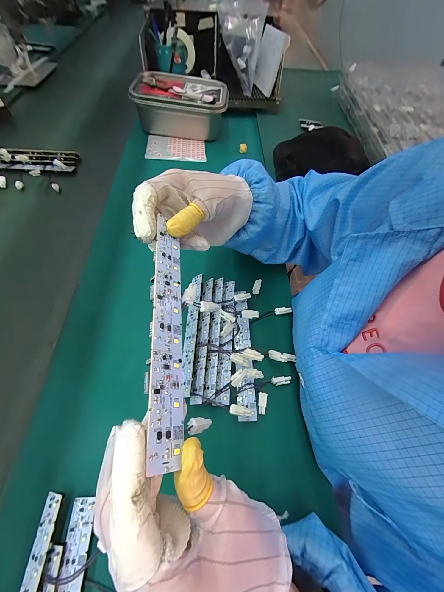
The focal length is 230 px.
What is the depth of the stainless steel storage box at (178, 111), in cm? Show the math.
Edge pixels: (128, 94), (227, 108)
True size ≈ 27.0 cm
Apparent size = √((227 − 128)² + (108 − 94)²) = 100 px
Depth = focal length × true size ÷ apparent size = 230 × 27.0 ÷ 100 = 62.1 cm
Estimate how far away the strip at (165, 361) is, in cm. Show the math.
Edge pixels: (165, 219), (155, 476)
True size ≈ 18.4 cm
Apparent size = √((165 − 155)² + (476 − 219)²) = 257 px
Depth = focal length × true size ÷ apparent size = 230 × 18.4 ÷ 257 = 16.5 cm
